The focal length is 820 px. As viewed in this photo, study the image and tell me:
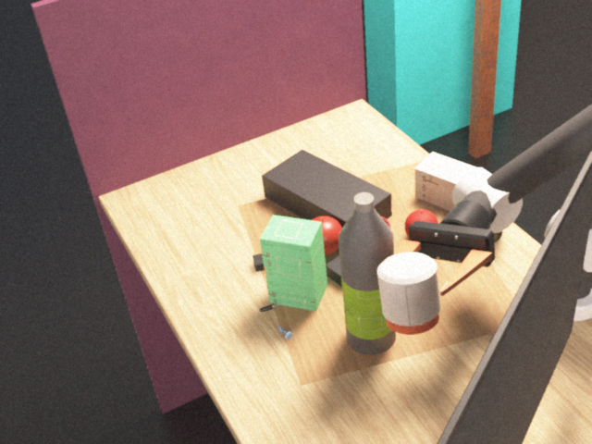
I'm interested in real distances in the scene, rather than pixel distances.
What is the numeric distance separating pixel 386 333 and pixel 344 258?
17.9 centimetres

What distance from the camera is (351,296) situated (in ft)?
4.433

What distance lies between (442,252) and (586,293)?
1.030 ft

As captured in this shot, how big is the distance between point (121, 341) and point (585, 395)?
1624 millimetres

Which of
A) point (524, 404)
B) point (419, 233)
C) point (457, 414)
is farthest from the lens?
point (419, 233)

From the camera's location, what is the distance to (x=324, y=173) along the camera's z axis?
1.743 meters

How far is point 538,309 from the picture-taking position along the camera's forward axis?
964mm

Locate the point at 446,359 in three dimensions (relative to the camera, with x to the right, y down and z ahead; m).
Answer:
(0.256, 0.234, 1.403)

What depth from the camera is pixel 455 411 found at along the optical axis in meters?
0.755

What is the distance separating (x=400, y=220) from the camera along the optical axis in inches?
66.67

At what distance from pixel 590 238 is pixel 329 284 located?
19.08 inches

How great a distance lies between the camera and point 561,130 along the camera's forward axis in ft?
4.285

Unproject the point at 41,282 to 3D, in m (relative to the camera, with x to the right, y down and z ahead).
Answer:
(-0.878, 0.209, 2.838)

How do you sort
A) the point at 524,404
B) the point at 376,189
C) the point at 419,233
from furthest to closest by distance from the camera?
the point at 376,189
the point at 419,233
the point at 524,404

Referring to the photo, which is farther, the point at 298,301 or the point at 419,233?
the point at 298,301

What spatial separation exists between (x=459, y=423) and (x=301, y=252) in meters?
0.707

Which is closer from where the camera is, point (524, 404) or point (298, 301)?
point (524, 404)

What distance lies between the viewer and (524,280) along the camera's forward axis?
0.874 m

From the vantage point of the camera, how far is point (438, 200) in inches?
67.10

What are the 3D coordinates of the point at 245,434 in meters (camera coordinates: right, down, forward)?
(-0.081, 0.341, 1.324)

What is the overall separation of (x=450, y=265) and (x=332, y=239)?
0.762 feet

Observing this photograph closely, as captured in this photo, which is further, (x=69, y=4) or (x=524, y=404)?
(x=69, y=4)

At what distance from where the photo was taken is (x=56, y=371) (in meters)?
2.517
